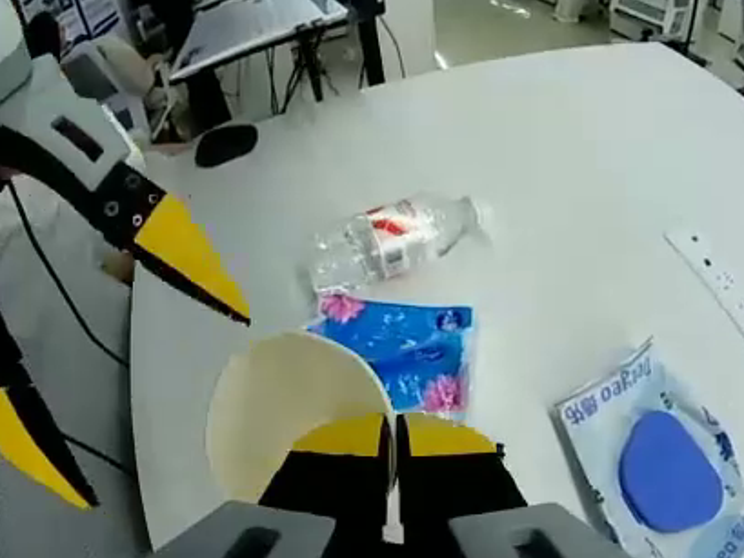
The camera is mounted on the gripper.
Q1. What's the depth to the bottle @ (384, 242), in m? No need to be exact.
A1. 0.31 meters

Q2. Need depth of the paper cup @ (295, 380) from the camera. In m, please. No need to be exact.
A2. 0.13 meters

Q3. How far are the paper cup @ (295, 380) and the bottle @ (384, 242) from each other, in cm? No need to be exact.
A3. 20 centimeters

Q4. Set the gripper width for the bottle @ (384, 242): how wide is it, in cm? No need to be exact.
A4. 6 centimeters

